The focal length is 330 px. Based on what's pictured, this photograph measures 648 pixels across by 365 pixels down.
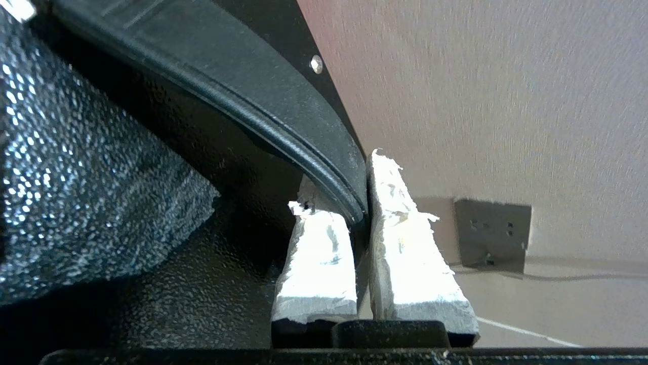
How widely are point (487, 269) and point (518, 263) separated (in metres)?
0.055

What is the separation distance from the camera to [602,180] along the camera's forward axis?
338 mm

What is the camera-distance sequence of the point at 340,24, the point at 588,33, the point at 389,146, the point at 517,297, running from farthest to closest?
the point at 517,297
the point at 389,146
the point at 340,24
the point at 588,33

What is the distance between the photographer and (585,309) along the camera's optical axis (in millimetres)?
503

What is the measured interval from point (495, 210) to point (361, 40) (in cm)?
28.5

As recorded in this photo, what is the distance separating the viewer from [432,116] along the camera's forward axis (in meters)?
0.373

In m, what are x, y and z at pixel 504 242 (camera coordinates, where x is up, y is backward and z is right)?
(-0.088, -0.476, 0.266)

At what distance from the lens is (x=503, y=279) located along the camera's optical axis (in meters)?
0.537

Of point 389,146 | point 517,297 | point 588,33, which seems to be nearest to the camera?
point 588,33

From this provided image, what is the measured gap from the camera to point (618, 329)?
50.3cm

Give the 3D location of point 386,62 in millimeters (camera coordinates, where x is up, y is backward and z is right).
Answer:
(127, -344, 65)

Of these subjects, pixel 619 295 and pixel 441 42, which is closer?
pixel 441 42

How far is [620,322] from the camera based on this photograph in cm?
48.9

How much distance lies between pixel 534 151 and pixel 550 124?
1.48 inches

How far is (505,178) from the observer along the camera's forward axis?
0.393 metres

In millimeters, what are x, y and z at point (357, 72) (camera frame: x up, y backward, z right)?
(122, -361, 37)

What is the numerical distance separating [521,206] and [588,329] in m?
0.312

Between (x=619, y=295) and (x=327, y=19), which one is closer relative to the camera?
(x=327, y=19)

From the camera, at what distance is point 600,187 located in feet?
1.132

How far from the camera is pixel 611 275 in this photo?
1.399 feet

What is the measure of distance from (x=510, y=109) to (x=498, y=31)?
8.2 centimetres

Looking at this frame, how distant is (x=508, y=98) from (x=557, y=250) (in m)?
0.253
